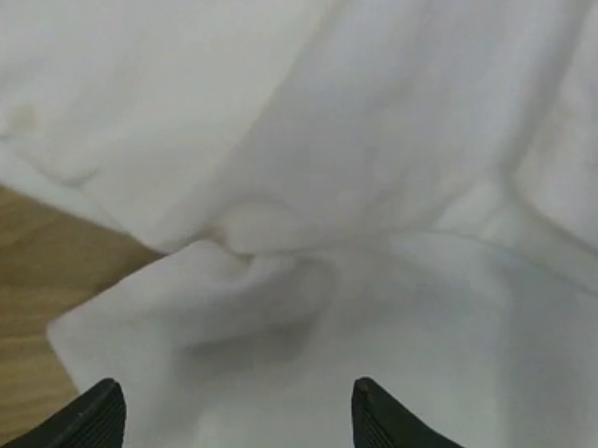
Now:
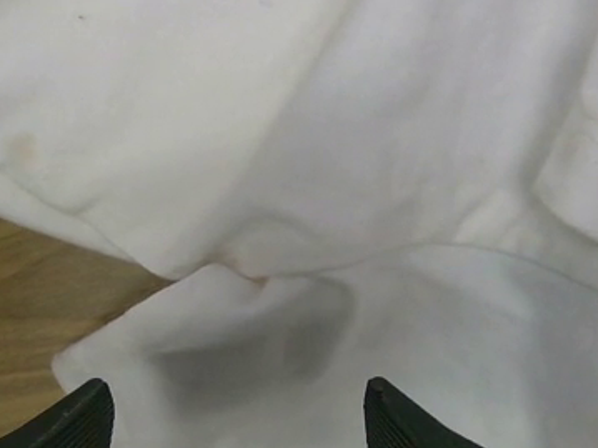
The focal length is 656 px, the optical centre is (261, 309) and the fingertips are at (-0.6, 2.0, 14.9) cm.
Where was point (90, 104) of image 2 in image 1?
[93, 80]
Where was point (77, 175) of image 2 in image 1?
[78, 149]
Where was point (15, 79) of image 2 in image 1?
[21, 53]
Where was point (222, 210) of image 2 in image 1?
[214, 188]
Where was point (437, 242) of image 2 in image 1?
[418, 228]
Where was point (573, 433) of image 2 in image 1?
[541, 418]
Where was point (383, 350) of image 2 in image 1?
[364, 330]
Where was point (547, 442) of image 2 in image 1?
[516, 425]
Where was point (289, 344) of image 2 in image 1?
[273, 319]
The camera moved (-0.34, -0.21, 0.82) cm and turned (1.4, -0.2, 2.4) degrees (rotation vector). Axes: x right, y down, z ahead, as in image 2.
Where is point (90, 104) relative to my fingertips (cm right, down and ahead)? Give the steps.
Same point in image 1: (93, 80)
Lens distortion: small
Corrected for the turn = (93, 80) rotated by (-1.4, 0.2, -2.4) degrees = (88, 105)
Shift in x = 88 - 90 = -2 px, too small to triangulate
Depth by eye: about 17.0 cm
Right of the camera = (x - centre x) * depth / focal length = (90 - 261) * 17.0 / 656 = -4.4 cm
Down from the camera = (y - centre y) * depth / focal length = (104 - 309) * 17.0 / 656 = -5.3 cm
Offset = (right, down, depth) - fingertips = (-4.4, -5.3, 17.0) - (-0.6, 2.0, 14.9) = (-3.8, -7.3, 2.1) cm
Between the fingers? no
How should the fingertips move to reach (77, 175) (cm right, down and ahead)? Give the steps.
Same point in image 1: (78, 149)
Lens distortion: small
Corrected for the turn = (78, 149) rotated by (-1.4, 0.2, -2.4) degrees = (75, 174)
Shift in x = 75 - 77 = -2 px, too small to triangulate
Depth by eye: about 17.7 cm
Right of the camera = (x - centre x) * depth / focal length = (77 - 261) * 17.7 / 656 = -5.0 cm
Down from the camera = (y - centre y) * depth / focal length = (175 - 309) * 17.7 / 656 = -3.6 cm
Offset = (right, down, depth) - fingertips = (-5.0, -3.6, 17.7) - (-0.6, 2.0, 14.9) = (-4.4, -5.6, 2.8) cm
Between the fingers? no
